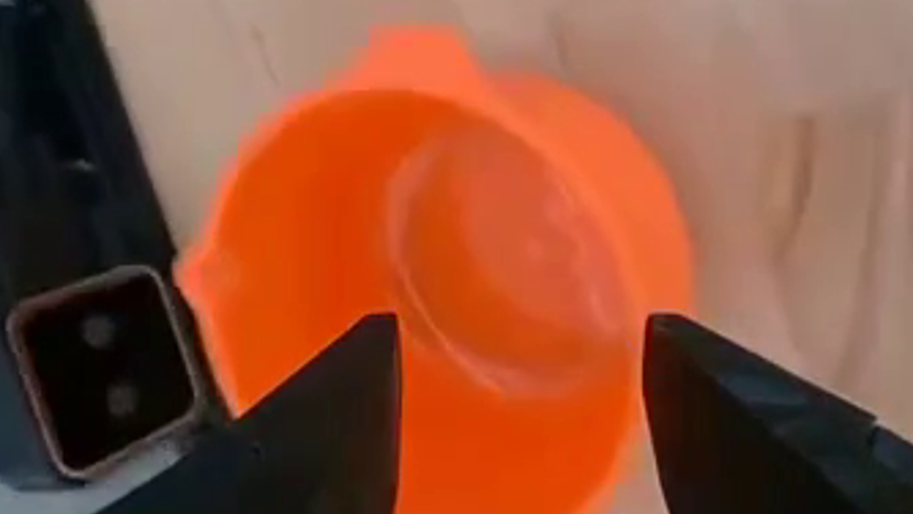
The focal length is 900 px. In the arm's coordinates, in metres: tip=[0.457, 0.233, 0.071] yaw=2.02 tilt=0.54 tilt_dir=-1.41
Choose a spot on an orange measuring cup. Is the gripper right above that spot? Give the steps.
Orange measuring cup: at (446, 198)
Where the gripper would land: (673, 237)
Offset right in the image ≈ -0.048 m
Offset up in the image ≈ 0.001 m
Image right, in the arm's axes = (cos(yaw), sin(yaw)) = (cos(2.02), sin(2.02)) = (-0.434, 0.901)
Image up, in the arm's axes = (-sin(yaw), cos(yaw)) = (-0.901, -0.434)
Move = offset right * image right + offset up * image up = -0.048 * (-0.434, 0.901) + 0.001 * (-0.901, -0.434) = (0.020, -0.044) m
Target = tip + move = (0.457, 0.233) + (0.020, -0.044) = (0.477, 0.189) m
Length of the move = sqrt(0.020^2 + (-0.044)^2) = 0.048 m
Lined up (within 0.02 m)? 0.048 >= 0.02, so no
